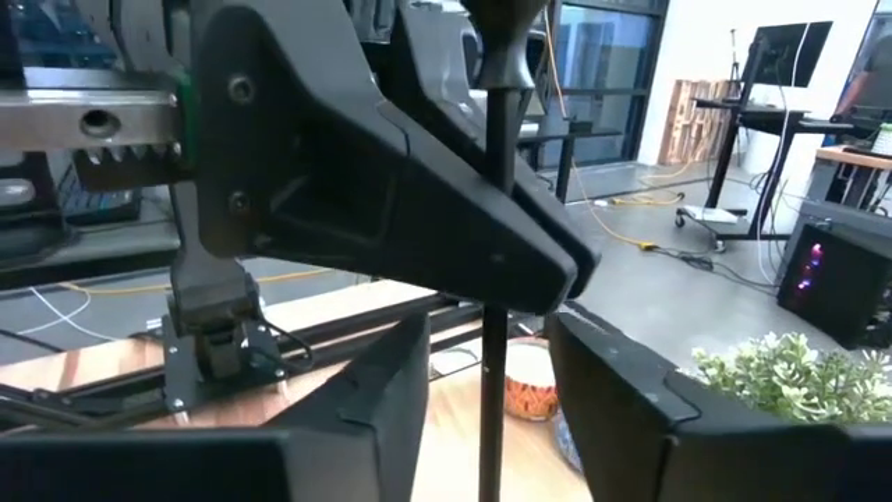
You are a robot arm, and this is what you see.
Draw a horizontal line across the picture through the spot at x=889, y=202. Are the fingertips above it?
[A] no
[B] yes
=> A
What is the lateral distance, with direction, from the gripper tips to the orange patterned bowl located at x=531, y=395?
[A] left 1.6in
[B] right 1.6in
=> B
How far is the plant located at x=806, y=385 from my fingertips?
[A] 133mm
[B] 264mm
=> B
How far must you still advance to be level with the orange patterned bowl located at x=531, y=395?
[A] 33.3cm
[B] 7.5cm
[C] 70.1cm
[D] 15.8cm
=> D
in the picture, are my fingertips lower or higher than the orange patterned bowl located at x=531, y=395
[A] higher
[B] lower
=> A
